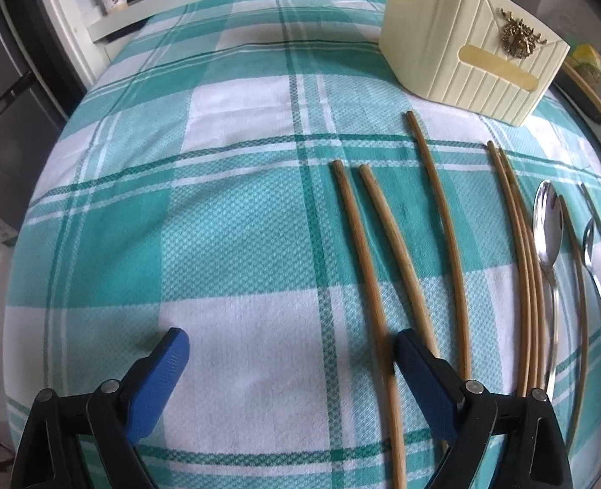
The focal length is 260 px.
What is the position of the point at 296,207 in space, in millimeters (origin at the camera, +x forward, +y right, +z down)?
(139, -2, -19)

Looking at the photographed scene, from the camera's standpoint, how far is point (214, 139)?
16.1 centimetres

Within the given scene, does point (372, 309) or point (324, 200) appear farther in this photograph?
point (324, 200)

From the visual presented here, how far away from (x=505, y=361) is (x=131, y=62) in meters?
0.487

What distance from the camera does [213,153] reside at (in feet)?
0.511

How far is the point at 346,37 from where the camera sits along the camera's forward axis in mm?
240

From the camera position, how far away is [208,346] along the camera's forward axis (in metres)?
0.109

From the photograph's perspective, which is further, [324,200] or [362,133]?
[362,133]

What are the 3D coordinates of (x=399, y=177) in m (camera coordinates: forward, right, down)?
(0.149, 0.060, -0.041)

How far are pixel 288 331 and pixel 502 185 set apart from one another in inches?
7.10

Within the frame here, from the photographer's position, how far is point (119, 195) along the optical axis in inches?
5.67

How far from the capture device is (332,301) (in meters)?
0.118

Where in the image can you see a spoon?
(549, 227)

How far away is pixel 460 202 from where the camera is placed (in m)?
0.145

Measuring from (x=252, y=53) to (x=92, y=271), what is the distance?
24.3 cm

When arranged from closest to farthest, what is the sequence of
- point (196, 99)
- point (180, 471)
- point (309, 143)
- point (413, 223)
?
point (180, 471)
point (413, 223)
point (309, 143)
point (196, 99)

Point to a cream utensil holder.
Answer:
(463,51)

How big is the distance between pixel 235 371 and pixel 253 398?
0.015m

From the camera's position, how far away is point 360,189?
5.68 inches
